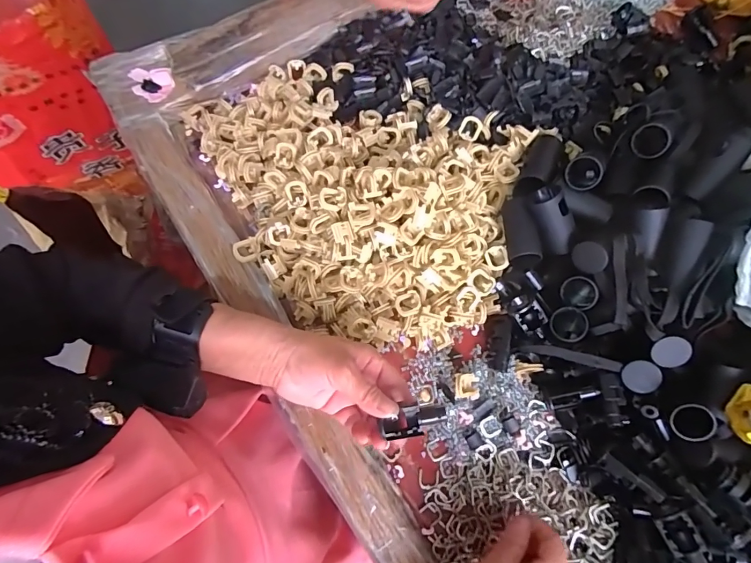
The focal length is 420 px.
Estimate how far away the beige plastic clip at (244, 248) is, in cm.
42.8
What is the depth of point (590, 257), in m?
0.379
